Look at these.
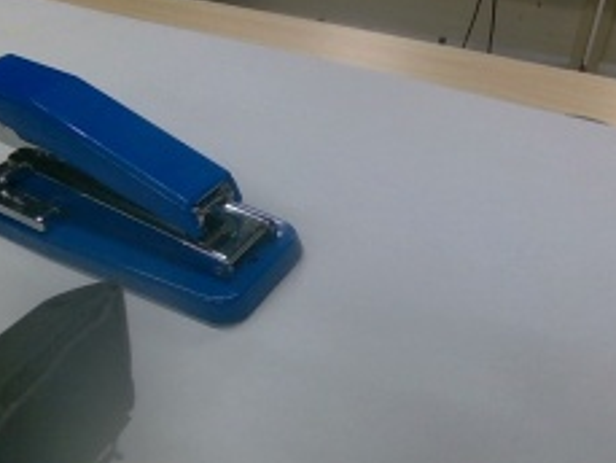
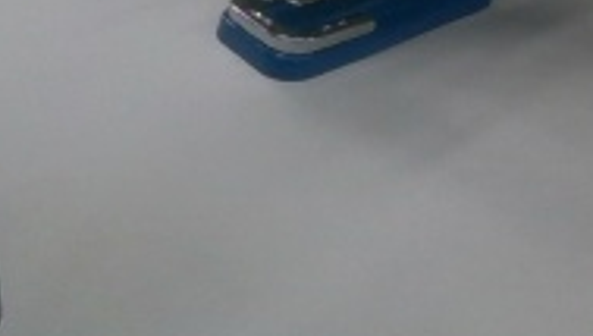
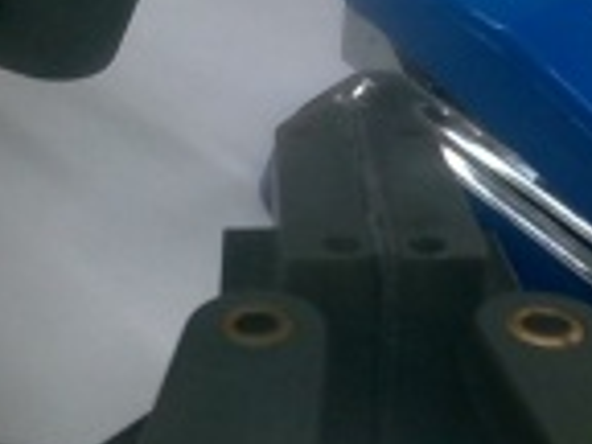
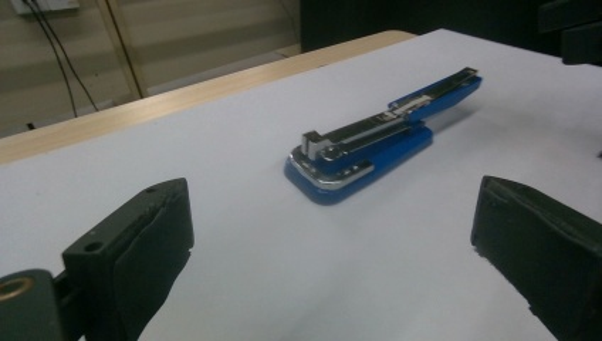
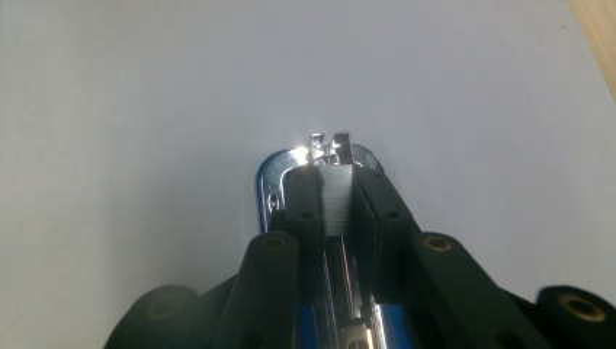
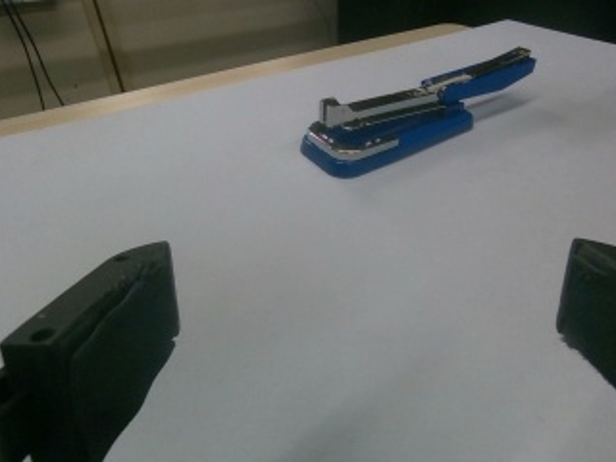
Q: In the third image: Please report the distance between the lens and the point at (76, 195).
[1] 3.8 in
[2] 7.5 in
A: 2
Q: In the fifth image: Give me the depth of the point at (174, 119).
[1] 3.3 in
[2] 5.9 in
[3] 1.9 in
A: 2
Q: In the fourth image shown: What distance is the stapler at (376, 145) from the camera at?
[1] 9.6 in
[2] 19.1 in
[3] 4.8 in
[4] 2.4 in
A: 1
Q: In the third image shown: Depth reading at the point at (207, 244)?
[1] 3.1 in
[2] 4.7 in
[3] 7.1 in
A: 3
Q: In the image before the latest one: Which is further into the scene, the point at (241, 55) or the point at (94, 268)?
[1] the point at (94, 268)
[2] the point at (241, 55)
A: 2
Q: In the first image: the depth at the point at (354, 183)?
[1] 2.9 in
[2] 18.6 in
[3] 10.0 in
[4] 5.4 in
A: 3
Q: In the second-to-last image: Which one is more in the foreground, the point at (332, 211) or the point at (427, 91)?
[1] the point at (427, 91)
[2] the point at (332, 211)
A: 2
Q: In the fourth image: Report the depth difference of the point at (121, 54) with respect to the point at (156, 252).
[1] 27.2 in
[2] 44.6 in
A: 2
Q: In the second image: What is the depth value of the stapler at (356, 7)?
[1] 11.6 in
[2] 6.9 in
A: 1
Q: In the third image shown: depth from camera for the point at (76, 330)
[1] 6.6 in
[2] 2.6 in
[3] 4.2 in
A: 1
